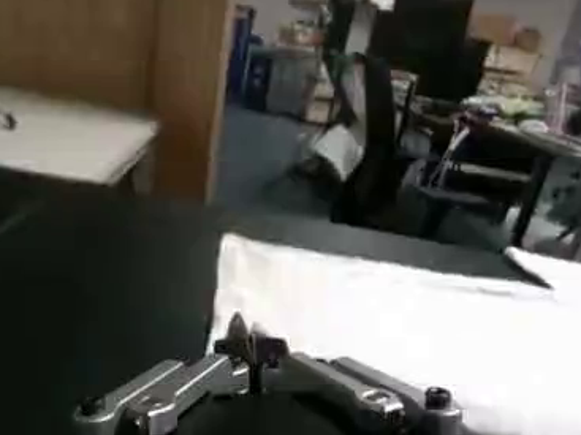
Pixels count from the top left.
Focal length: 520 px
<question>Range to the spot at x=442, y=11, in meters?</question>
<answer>About 2.340 meters</answer>
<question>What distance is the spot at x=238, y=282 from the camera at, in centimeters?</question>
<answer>About 48.7 centimeters</answer>
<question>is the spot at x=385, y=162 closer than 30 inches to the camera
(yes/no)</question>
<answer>No</answer>
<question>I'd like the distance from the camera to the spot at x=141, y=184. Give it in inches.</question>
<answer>About 49.3 inches</answer>
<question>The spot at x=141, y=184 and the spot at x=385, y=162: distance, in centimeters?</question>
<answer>About 83.3 centimeters</answer>
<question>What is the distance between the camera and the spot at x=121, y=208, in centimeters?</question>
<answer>About 61.0 centimeters</answer>
